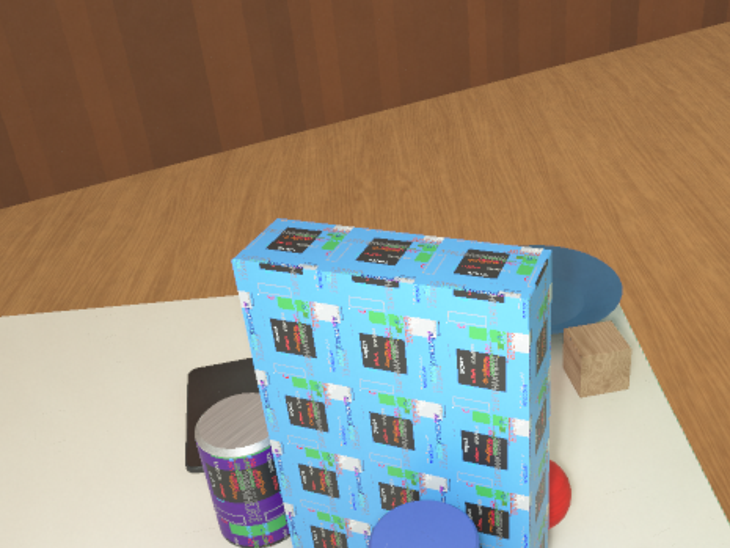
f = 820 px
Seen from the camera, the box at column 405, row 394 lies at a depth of 19.6 inches.
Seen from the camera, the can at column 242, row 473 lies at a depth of 24.9 inches.
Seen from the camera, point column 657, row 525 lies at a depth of 25.6 inches.
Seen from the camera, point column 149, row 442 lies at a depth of 31.9 inches.
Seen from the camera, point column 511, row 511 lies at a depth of 20.2 inches.
